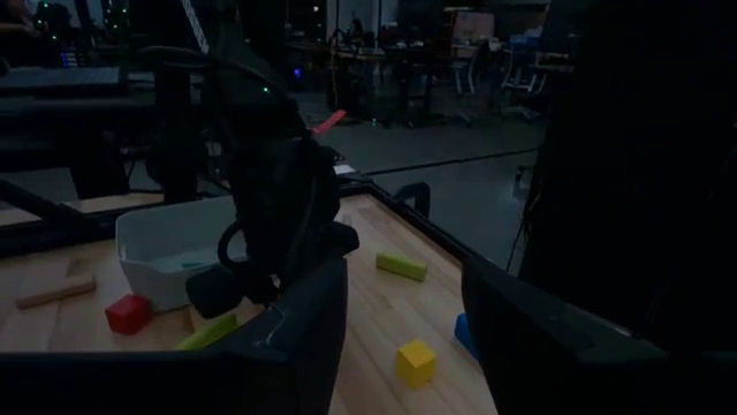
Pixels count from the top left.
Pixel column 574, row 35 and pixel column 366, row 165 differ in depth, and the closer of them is pixel column 574, row 35.
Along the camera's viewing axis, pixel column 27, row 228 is 57 centimetres out.
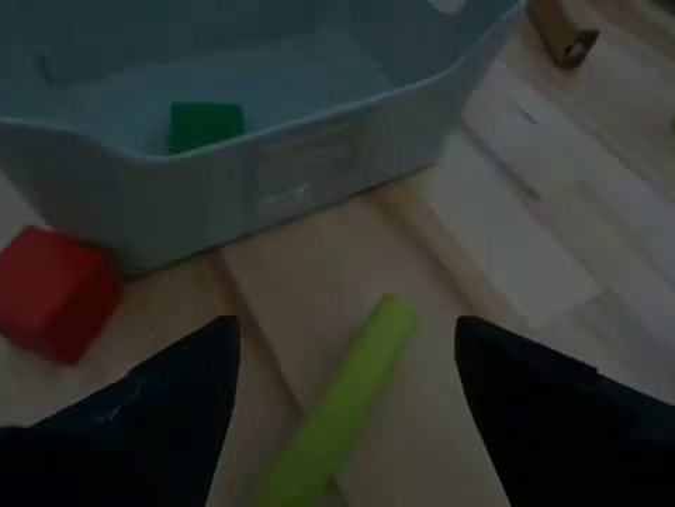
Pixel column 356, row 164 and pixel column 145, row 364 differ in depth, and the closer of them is pixel column 145, row 364.
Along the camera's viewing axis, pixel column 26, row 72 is 19 centimetres out.
